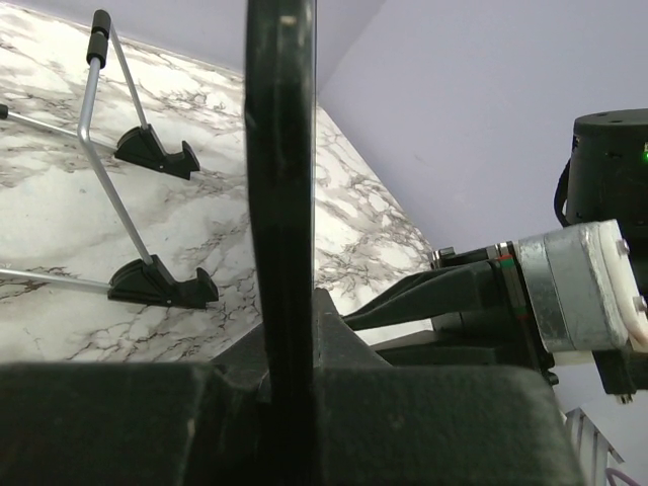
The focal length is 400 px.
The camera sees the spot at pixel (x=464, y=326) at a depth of 216mm.
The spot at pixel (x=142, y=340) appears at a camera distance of 261mm.
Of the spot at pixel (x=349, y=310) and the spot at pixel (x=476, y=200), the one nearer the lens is the spot at pixel (x=349, y=310).
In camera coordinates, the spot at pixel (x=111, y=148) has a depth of 352mm.
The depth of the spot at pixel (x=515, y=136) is 625mm.
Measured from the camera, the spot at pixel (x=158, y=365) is 35mm away.
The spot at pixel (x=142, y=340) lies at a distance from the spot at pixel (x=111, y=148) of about 189mm.
